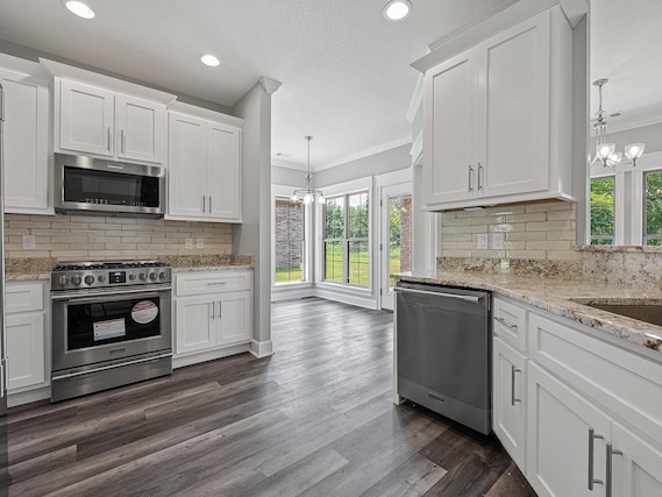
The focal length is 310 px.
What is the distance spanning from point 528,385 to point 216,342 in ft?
8.87

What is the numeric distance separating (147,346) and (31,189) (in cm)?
155

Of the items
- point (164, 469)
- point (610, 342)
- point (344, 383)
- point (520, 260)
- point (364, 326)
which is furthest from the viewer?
point (364, 326)

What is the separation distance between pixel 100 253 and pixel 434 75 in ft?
11.2

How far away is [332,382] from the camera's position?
2.63m

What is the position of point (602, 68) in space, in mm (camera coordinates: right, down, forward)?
(2598, -1727, 2955)

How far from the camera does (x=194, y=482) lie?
1.55m

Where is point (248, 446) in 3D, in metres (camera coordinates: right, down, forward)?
(-0.48, 1.15, 1.82)

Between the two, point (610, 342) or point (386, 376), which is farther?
point (386, 376)

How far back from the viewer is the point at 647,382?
82cm

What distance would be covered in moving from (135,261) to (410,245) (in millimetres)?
3846

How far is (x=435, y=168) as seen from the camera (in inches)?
93.9

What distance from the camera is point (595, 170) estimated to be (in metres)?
4.00

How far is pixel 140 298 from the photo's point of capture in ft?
8.95

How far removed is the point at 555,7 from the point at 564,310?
1802 millimetres

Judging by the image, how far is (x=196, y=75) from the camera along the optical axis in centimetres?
315

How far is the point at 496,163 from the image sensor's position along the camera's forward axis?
6.65 feet

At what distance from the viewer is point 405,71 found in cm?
304

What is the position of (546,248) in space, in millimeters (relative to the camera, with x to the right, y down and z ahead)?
(1457, 0, 2092)

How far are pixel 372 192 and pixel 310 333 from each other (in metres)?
2.77

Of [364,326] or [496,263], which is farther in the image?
[364,326]

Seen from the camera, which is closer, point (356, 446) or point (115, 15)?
point (356, 446)

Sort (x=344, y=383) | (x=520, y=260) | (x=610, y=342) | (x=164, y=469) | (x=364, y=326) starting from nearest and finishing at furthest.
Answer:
(x=610, y=342), (x=164, y=469), (x=520, y=260), (x=344, y=383), (x=364, y=326)
